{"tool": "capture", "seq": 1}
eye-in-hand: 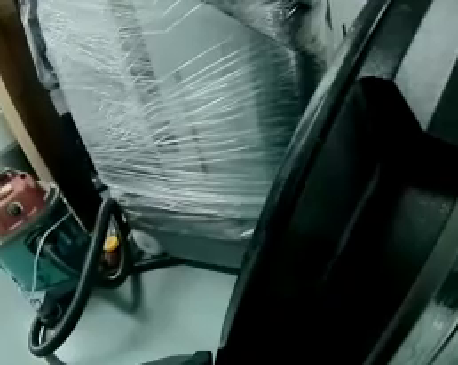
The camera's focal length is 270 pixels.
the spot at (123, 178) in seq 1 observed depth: 73.9 centimetres.
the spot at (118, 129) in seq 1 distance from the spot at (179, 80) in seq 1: 22.8 centimetres.
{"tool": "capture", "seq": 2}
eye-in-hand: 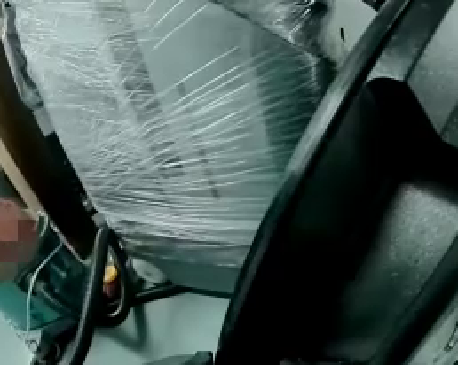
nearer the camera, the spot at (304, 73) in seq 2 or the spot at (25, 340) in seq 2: The spot at (304, 73) in seq 2.
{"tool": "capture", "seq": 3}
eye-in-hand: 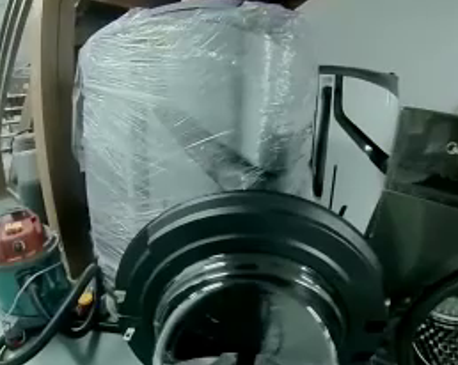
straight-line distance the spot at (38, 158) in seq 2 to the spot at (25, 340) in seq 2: 62.4 centimetres.
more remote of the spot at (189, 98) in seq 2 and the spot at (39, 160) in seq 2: The spot at (39, 160) in seq 2.
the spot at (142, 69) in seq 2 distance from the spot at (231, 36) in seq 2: 15.7 centimetres.
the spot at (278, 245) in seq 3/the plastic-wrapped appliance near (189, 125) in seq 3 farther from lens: The plastic-wrapped appliance near (189, 125) in seq 3.
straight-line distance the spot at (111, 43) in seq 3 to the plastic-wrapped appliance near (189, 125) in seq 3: 34.7 centimetres.
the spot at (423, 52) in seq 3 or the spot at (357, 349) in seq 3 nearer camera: The spot at (357, 349) in seq 3.
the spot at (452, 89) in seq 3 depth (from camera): 130.1 centimetres.
